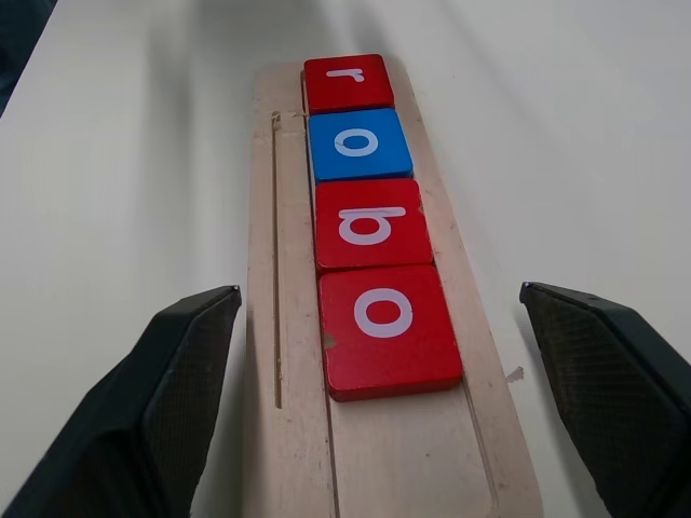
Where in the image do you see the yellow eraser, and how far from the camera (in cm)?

I can't spot any yellow eraser.

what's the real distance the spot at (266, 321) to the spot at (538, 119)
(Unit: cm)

13.0 centimeters

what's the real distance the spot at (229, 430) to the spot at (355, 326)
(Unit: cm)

3.9 centimeters

